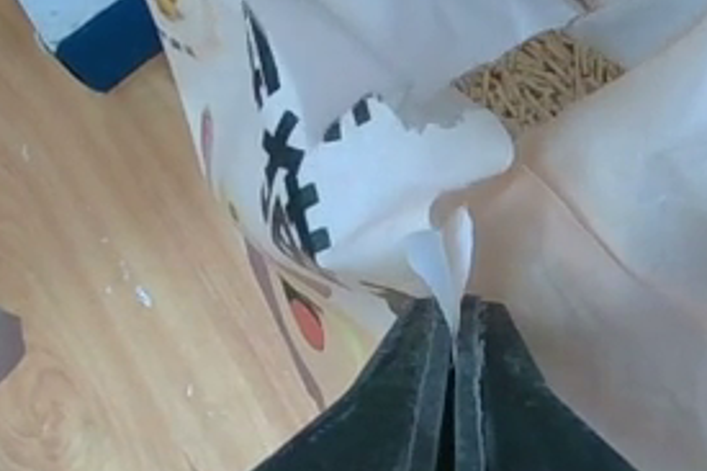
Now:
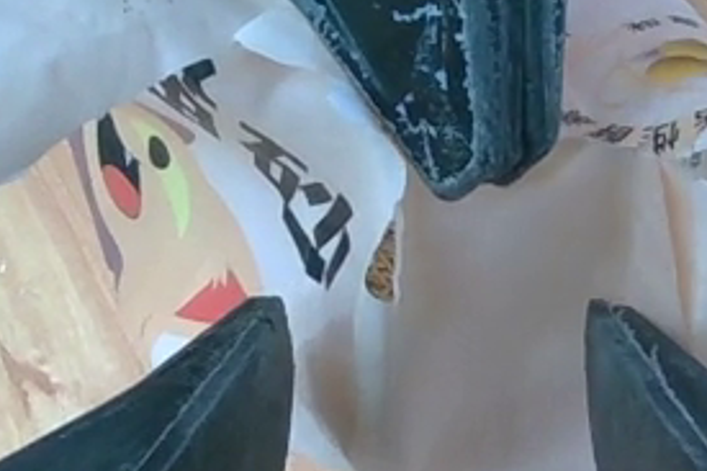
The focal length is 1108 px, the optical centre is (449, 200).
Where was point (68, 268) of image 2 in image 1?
[253, 390]
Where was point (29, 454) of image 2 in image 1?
on the gripper
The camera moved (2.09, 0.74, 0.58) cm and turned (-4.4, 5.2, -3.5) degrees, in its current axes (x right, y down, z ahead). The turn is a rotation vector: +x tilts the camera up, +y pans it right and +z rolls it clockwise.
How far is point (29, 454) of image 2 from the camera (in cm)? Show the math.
Match in image 1: it moves with the camera, so can't triangulate
Depth by eye ~ 9.4 cm
